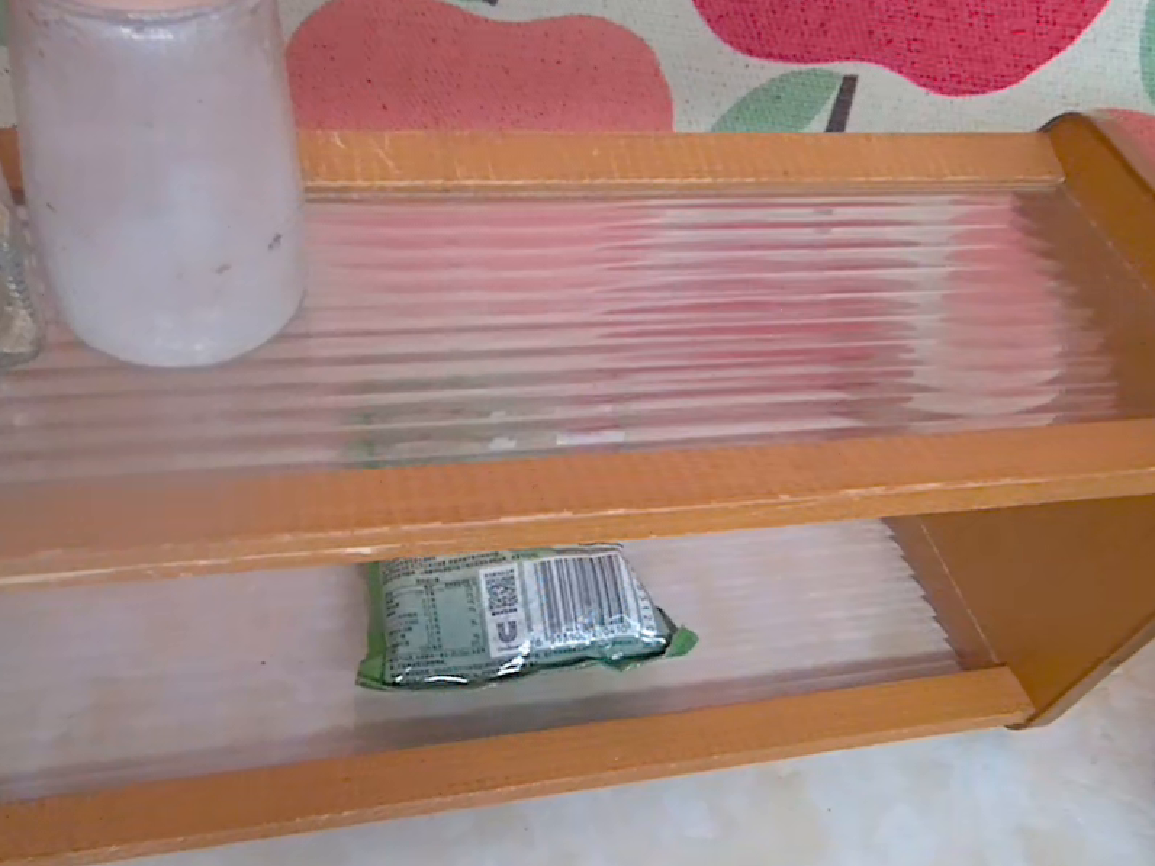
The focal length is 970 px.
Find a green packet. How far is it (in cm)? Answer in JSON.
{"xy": [467, 620], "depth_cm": 34.7}
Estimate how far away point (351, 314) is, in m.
0.26
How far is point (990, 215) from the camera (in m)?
0.32
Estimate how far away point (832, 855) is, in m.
0.35
